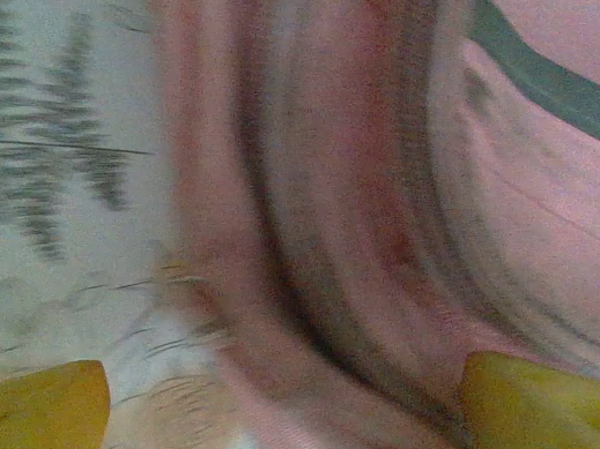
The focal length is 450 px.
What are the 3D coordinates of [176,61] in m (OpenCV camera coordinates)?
(-0.033, -0.043, 0.117)

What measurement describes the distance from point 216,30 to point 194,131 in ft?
0.090

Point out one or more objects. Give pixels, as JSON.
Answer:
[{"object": "backpack", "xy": [364, 227]}]

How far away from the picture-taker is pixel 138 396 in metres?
0.115

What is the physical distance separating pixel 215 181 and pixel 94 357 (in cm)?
5.4

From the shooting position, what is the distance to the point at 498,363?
0.086 m

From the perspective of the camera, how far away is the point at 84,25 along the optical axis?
0.107m

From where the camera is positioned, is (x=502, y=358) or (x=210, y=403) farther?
(x=210, y=403)

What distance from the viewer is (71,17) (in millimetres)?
106

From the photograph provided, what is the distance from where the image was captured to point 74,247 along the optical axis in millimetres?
108

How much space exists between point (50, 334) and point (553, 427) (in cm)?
10.4

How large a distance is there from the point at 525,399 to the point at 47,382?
81 mm

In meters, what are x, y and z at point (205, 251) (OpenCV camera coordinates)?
(-0.026, 0.007, 0.121)

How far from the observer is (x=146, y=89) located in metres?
0.114

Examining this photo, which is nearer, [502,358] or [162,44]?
[502,358]

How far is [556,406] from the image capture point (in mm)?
70

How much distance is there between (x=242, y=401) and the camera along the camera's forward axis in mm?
125

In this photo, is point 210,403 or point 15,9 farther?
point 210,403
